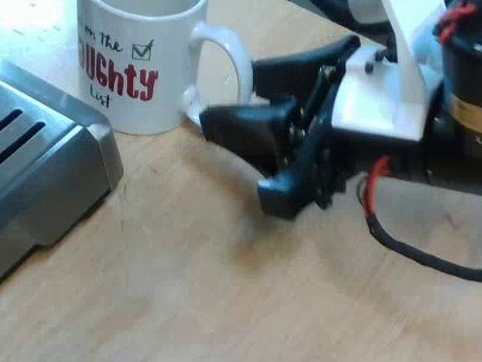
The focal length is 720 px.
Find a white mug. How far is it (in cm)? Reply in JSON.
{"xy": [142, 44], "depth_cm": 43.0}
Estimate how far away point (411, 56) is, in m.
0.35
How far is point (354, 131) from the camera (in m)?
0.38
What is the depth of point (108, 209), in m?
0.46
